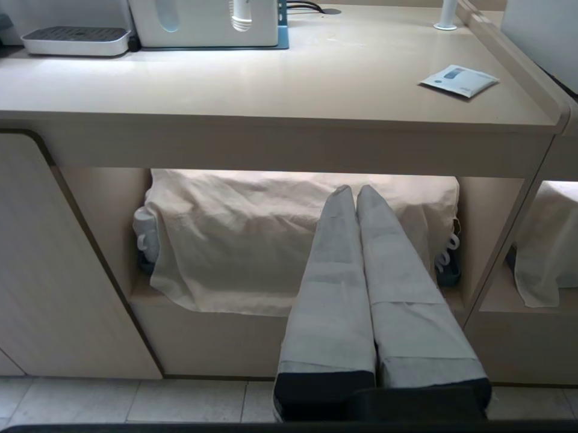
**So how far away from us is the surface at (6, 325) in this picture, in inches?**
41.7 inches

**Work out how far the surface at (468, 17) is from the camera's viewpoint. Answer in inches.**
37.2 inches

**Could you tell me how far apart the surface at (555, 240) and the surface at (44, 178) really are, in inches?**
41.9 inches

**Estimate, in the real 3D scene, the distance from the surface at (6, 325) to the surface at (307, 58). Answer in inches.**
39.6 inches

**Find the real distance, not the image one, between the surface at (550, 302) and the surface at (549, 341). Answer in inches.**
5.7 inches

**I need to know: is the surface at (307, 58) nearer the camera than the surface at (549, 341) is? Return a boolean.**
true

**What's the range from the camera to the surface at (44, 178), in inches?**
27.9 inches

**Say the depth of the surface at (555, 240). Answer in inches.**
34.3 inches

